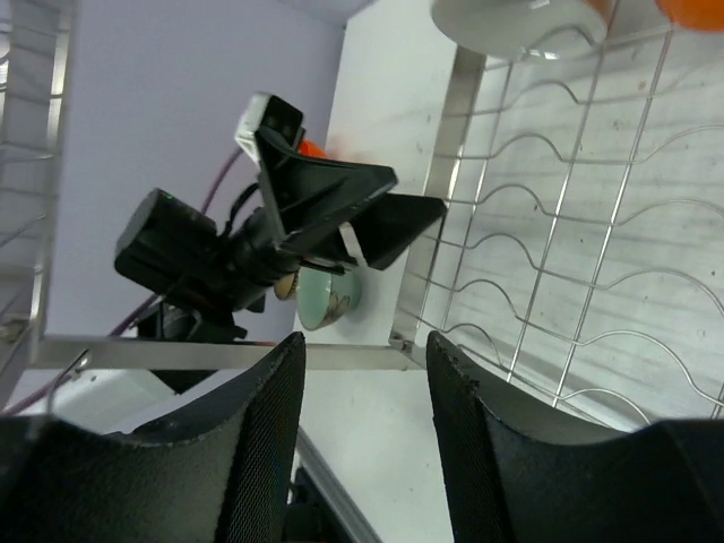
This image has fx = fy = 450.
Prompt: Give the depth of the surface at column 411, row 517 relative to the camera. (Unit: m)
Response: 0.471 meters

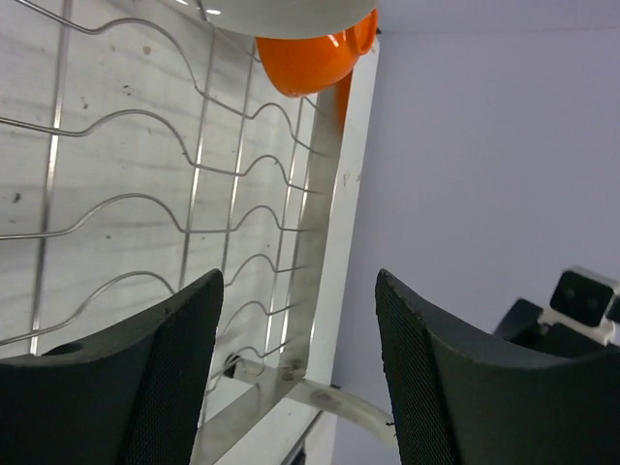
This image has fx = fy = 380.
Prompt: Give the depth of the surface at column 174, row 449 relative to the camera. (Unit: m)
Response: 0.095 meters

